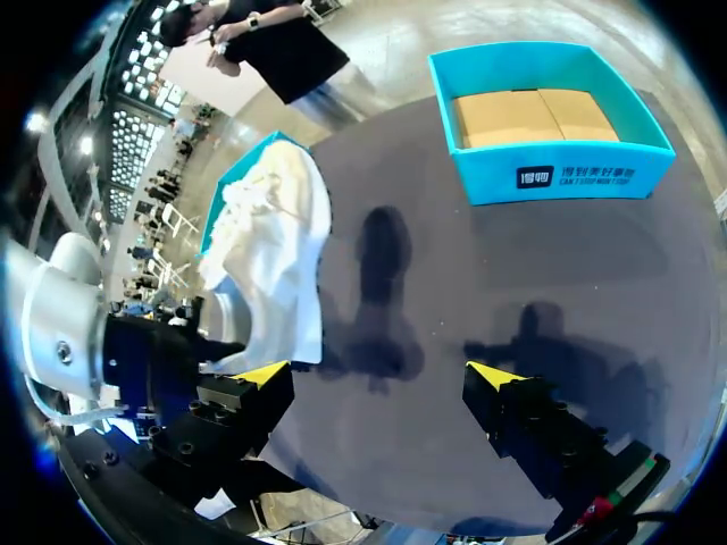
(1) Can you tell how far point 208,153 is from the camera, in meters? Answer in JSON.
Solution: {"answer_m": 4.306}
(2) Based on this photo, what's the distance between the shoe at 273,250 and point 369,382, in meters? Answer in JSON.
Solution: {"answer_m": 0.301}
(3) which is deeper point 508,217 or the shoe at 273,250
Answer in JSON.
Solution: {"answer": "point 508,217"}
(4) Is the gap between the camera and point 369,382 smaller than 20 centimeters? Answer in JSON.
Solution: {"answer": false}
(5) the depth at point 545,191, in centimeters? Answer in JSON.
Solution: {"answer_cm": 28.5}
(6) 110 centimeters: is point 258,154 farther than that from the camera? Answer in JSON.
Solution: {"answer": false}
